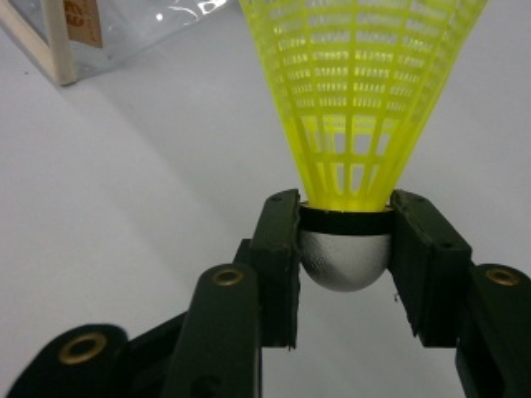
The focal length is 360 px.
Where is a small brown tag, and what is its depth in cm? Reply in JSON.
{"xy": [80, 22], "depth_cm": 19.9}
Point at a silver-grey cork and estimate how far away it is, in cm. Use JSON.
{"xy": [345, 259], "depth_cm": 8.6}
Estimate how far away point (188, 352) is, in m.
0.051
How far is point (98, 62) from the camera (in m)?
0.231
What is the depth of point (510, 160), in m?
0.225
